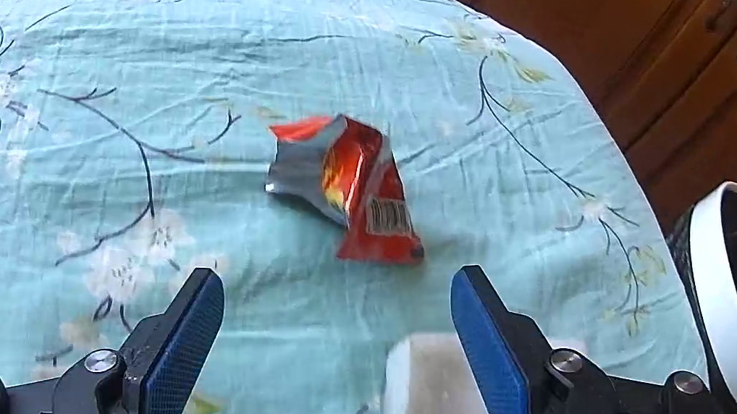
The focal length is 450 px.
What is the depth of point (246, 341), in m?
0.154
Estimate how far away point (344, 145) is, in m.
0.153
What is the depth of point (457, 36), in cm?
31.8
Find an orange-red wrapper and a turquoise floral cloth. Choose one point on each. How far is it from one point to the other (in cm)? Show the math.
Orange-red wrapper: at (338, 163), depth ≈ 15.4 cm
Turquoise floral cloth: at (8, 176), depth ≈ 16.1 cm
Offset across the image ≈ 14.7 cm
Depth offset = 16.1 - 15.4 = 0.7 cm
Straight-line distance = √(offset across the image² + depth offset²) = √(14.7² + 0.7²) = 14.7 cm
